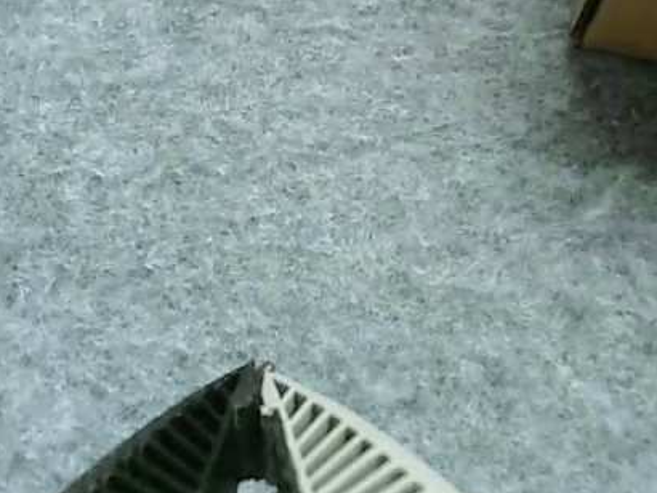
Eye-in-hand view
How far does the spot at (337, 461) lie from the point of view of this shot in cm?
Answer:
10.1
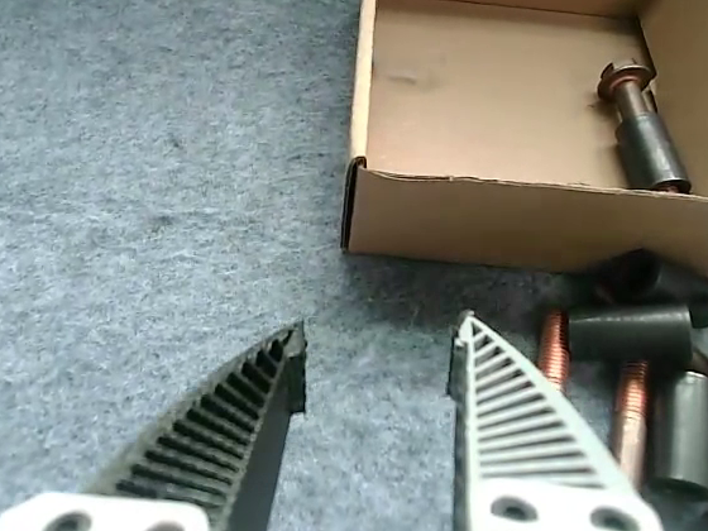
How far does the spot at (660, 76) lie from the point of view of this shot in cm?
Answer:
25.2
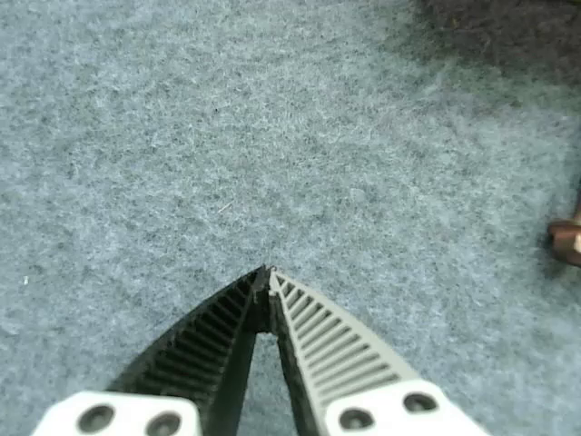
How far does the spot at (526, 336) lie from the point of view of this shot in cm?
Answer:
13.1
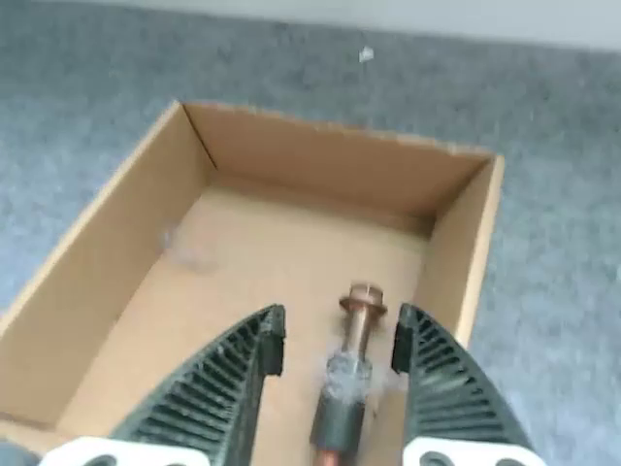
How far does the spot at (301, 409) lie from the point of view of this shot in cm?
Answer:
17.4
